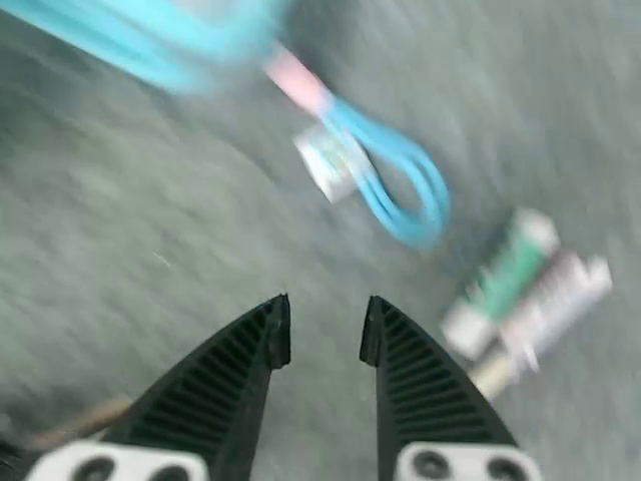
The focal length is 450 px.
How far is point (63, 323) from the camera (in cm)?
23.0
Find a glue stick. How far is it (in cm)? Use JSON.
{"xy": [573, 285], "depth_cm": 25.9}
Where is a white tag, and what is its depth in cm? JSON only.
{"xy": [335, 160], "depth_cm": 23.3}
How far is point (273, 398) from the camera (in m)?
0.25
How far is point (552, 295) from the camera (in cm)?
26.0
